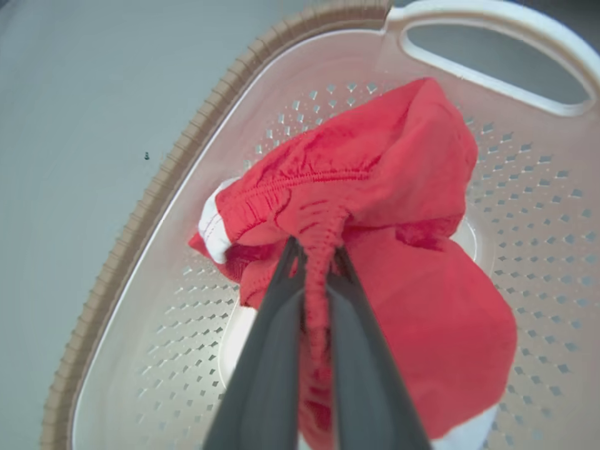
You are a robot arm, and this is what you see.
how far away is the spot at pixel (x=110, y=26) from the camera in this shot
The camera is 36 centimeters from the spot at pixel (x=110, y=26).
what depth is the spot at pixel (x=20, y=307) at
Somewhere near 33 centimeters.
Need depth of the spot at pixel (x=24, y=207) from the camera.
Roughly 34 centimeters.
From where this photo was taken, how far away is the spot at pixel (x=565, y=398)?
The camera is 13 centimeters from the spot at pixel (x=565, y=398).
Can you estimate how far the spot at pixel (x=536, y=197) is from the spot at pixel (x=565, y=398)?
I'd say 11 centimeters.
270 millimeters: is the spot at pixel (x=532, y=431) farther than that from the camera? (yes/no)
No
